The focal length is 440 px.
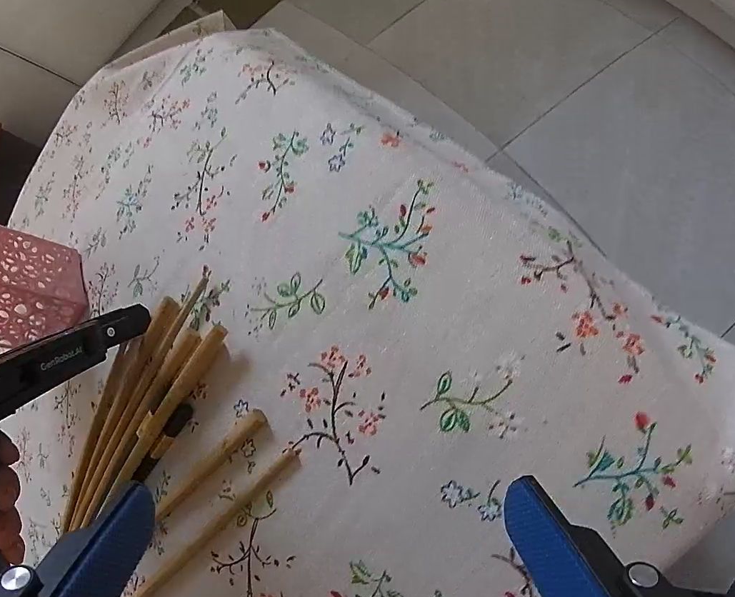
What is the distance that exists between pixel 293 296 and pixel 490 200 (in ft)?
0.320

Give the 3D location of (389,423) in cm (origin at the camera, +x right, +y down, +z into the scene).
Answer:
(0.9, 4.8, 16.6)

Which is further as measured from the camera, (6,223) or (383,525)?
(6,223)

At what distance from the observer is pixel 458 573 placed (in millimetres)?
138

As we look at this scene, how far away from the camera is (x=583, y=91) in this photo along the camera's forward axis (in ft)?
1.414

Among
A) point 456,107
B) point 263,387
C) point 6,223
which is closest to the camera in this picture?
point 263,387

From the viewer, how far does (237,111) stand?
0.259 meters

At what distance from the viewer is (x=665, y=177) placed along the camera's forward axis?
0.372 metres

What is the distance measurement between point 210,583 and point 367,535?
102 millimetres

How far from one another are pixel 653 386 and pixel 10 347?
404mm

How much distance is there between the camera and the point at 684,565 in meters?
0.232

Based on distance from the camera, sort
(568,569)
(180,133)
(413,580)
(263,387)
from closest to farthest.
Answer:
1. (568,569)
2. (413,580)
3. (263,387)
4. (180,133)

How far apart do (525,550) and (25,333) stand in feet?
1.161

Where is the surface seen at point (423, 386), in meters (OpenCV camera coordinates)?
(0.021, 0.033, 0.164)

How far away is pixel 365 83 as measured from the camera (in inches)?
22.70

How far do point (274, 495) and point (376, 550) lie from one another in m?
0.055

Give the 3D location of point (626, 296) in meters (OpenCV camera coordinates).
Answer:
(0.107, -0.004, 0.159)

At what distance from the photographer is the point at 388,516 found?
15.6 cm

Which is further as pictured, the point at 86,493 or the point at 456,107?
the point at 456,107

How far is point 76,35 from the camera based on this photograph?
789mm

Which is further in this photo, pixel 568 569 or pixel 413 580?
pixel 413 580

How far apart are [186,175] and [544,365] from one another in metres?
0.241

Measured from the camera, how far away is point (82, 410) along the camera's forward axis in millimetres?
269
